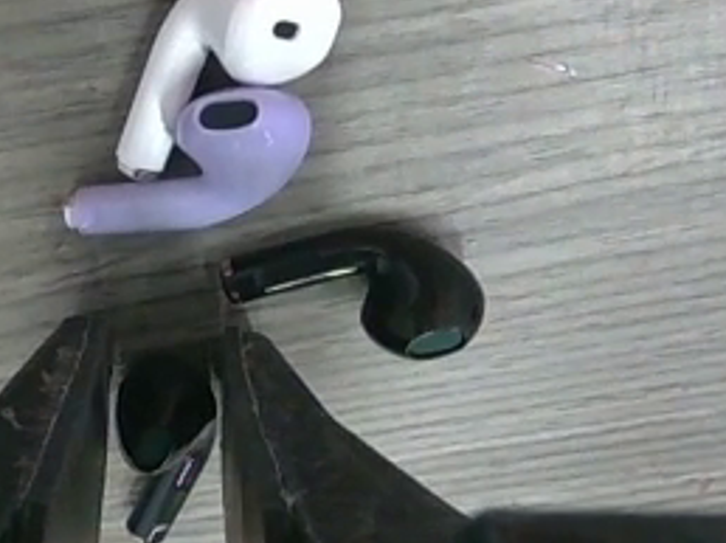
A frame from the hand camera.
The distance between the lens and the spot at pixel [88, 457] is 4.5 inches.
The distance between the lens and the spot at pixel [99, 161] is 5.3 inches.
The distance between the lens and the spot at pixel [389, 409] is 6.3 inches.
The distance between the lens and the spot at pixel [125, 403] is 5.7 inches.
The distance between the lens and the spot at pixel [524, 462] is 6.6 inches.
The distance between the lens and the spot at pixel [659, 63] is 5.6 inches.
